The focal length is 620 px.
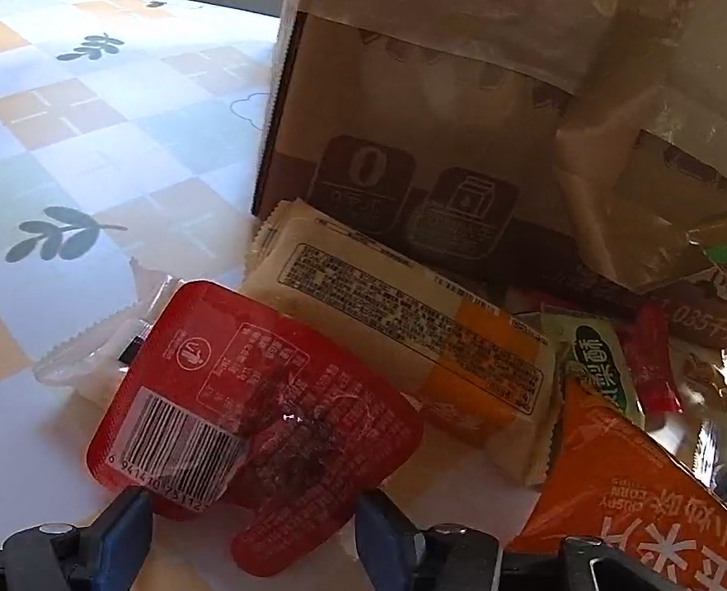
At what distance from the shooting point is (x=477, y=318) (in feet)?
0.683

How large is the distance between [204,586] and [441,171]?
16.6cm

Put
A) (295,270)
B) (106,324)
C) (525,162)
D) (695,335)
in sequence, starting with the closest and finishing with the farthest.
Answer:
1. (106,324)
2. (295,270)
3. (525,162)
4. (695,335)

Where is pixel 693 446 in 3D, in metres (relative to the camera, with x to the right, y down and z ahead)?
(0.153, 0.063, 0.247)

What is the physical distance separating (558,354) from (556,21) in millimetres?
116

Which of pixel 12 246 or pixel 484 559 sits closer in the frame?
pixel 484 559

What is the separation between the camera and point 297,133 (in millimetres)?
220

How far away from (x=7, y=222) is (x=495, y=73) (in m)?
0.191

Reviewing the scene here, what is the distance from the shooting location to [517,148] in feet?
0.735

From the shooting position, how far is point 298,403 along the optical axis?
148 millimetres

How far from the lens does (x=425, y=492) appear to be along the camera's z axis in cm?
19.4

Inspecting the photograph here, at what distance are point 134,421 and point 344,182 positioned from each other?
12.6cm

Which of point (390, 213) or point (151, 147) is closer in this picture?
point (390, 213)

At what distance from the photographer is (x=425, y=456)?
0.203m

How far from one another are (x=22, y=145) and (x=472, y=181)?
0.648 feet

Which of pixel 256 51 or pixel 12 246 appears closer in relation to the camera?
pixel 12 246

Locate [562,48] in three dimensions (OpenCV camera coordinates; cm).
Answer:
(7.1, -8.5, 19.3)

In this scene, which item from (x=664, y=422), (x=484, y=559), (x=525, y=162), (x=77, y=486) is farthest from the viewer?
(x=664, y=422)

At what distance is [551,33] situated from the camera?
0.190m

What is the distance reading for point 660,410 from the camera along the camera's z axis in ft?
0.834

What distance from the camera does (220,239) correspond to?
0.794 ft

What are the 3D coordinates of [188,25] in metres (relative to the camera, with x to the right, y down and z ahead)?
(-0.110, -0.184, 0.376)

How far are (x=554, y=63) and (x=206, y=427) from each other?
0.164 metres
